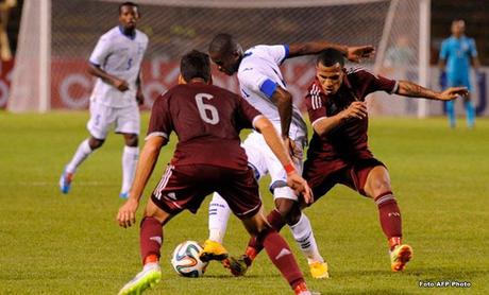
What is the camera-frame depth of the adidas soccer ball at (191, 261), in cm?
1854.7
